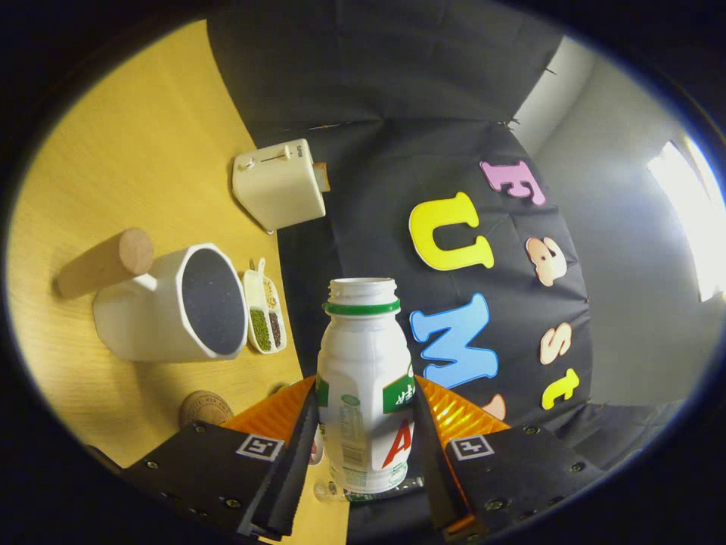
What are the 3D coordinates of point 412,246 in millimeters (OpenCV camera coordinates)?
(151, -93, 747)

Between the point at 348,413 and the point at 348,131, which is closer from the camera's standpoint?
the point at 348,413

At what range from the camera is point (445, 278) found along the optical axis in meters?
0.734

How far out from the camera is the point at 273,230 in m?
0.546

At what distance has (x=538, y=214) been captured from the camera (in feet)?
2.549

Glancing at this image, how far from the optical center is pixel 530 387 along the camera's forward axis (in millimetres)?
680

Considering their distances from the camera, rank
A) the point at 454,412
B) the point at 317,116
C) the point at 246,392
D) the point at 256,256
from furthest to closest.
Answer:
the point at 317,116, the point at 256,256, the point at 246,392, the point at 454,412

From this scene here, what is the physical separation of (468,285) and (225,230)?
682 mm

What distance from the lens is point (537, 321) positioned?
2.335 ft

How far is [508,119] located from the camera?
0.737 m

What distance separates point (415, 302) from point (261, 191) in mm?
544

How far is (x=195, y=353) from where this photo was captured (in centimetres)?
8.7

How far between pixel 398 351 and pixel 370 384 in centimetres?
2.3

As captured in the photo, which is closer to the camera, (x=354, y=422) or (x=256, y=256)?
(x=354, y=422)

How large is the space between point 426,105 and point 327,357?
93.9 cm

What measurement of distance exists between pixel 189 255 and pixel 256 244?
0.379 meters

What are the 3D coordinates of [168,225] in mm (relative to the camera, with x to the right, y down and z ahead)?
(-193, -55, 185)

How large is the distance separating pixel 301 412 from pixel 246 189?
39.2 cm

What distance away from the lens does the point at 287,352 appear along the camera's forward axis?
443 millimetres

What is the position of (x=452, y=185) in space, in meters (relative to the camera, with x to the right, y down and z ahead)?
(0.310, -0.350, 0.780)

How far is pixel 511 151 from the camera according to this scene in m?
0.813

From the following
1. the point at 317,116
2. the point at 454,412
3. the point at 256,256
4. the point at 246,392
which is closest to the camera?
the point at 454,412

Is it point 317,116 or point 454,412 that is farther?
point 317,116
